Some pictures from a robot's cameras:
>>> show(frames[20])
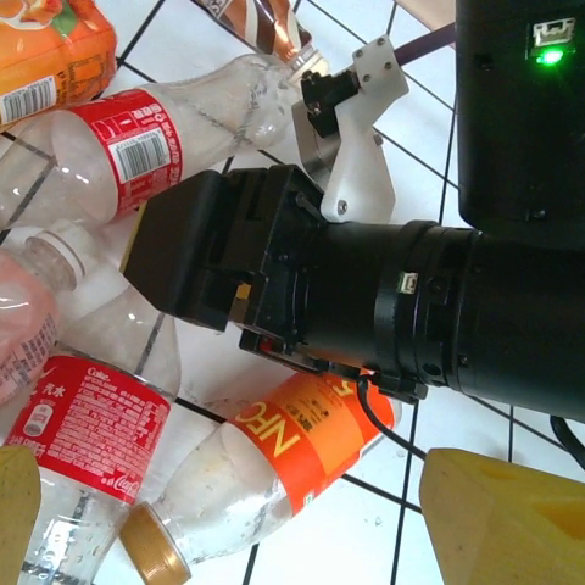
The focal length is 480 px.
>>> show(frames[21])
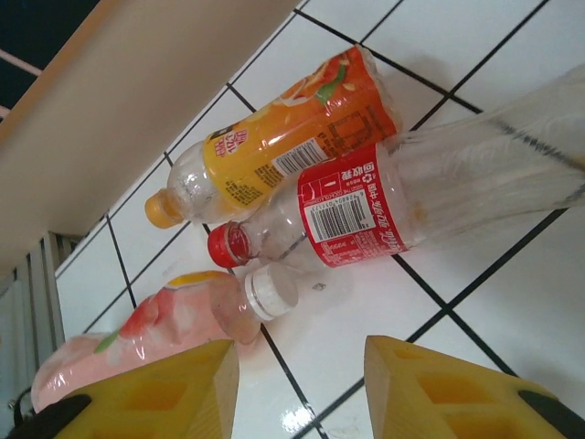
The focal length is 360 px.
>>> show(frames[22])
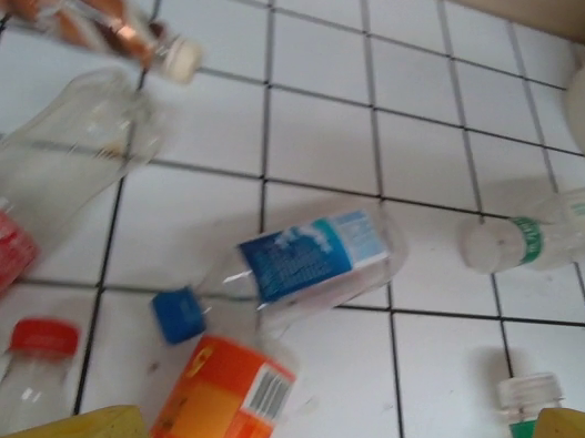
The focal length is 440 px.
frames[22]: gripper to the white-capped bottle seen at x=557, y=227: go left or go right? right
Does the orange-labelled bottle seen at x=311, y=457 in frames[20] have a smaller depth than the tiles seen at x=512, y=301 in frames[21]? no
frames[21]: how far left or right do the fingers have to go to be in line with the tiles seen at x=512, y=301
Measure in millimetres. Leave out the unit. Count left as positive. -109
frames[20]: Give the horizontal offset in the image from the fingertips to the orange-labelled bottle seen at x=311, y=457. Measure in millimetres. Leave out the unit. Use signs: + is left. -40
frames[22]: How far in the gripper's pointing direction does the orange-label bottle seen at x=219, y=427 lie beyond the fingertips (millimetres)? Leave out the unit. 84
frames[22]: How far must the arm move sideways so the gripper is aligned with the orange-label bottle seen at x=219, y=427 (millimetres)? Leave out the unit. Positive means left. 56
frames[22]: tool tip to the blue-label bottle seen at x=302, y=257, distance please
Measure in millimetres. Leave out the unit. 173
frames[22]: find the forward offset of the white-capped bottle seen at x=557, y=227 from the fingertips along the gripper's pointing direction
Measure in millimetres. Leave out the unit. 263
